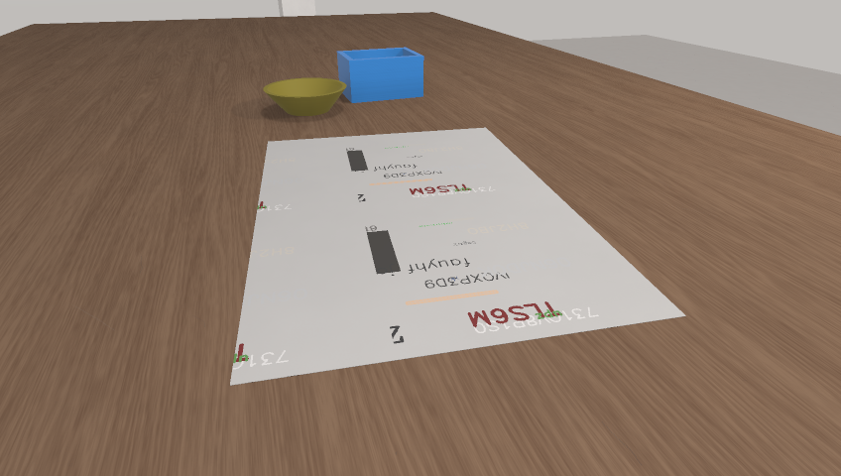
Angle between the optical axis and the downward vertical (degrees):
59 deg
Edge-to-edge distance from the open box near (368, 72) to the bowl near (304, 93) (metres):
0.009 m
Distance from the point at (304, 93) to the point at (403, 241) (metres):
0.331 m
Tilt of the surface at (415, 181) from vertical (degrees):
90 deg
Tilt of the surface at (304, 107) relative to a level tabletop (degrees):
50 deg
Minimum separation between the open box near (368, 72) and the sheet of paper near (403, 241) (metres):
0.116 m
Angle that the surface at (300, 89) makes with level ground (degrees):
51 deg
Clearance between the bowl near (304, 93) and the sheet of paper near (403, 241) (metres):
0.059 m
